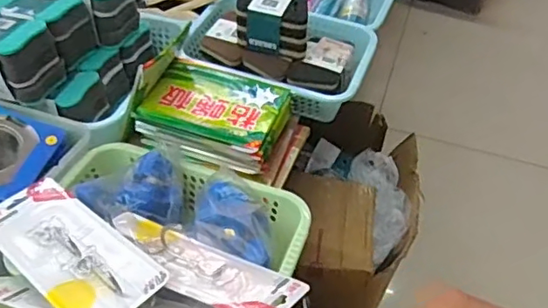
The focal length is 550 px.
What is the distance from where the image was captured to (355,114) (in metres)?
1.158

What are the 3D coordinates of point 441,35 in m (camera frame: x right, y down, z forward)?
(0.666, -0.468, 2.139)

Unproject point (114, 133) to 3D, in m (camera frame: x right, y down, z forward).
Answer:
(-0.219, -0.029, 0.775)

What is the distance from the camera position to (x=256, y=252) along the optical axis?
2.044 feet

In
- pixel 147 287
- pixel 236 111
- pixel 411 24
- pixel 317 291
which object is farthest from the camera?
pixel 411 24

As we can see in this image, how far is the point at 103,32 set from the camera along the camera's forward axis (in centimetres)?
87.5

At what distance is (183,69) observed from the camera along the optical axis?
835mm

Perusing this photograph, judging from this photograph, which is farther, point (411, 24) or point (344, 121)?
point (411, 24)

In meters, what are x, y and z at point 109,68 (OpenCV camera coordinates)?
(-0.256, -0.134, 0.879)

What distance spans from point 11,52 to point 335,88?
474 millimetres

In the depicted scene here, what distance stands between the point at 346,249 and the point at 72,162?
444 mm

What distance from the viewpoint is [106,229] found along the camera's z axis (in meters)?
0.583

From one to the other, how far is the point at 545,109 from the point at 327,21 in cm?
123.9

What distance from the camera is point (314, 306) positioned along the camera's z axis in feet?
2.918

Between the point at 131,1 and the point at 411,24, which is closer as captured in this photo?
the point at 131,1

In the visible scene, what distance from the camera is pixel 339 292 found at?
88.6cm

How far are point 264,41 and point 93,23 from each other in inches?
10.44

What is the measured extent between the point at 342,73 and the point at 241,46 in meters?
0.180

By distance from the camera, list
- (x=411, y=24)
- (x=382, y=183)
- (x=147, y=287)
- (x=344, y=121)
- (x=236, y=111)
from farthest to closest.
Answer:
(x=411, y=24) → (x=344, y=121) → (x=382, y=183) → (x=236, y=111) → (x=147, y=287)

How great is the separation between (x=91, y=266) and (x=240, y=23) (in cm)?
51.4

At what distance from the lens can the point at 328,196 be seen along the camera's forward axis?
96.2 centimetres

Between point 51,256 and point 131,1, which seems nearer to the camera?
point 51,256

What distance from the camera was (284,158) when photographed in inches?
33.12
